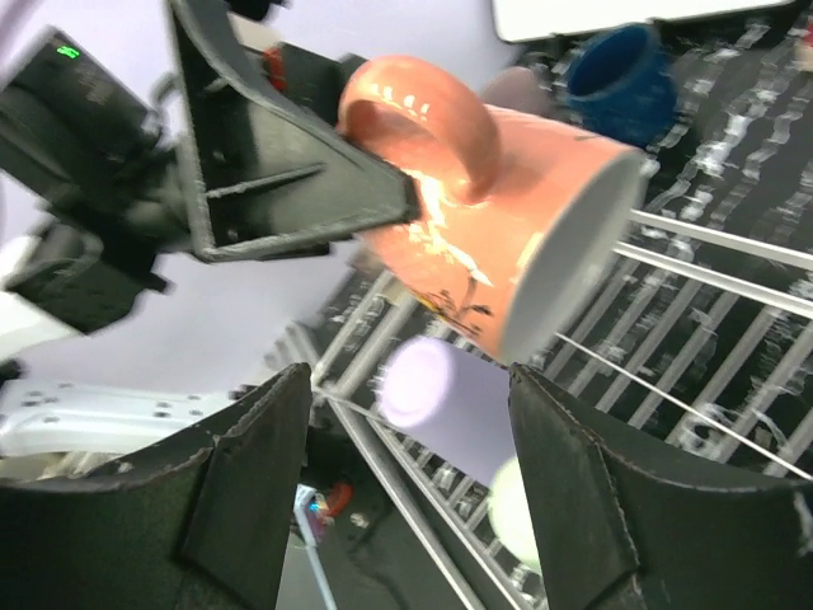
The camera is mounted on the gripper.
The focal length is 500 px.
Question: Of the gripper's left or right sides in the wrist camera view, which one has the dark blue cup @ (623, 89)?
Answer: right

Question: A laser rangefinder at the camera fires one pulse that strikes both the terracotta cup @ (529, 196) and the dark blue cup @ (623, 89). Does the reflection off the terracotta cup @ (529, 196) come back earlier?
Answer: yes

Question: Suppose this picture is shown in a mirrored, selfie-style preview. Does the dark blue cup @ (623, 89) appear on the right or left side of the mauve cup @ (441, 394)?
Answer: left

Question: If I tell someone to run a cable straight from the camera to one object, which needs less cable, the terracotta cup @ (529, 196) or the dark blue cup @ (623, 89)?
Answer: the terracotta cup

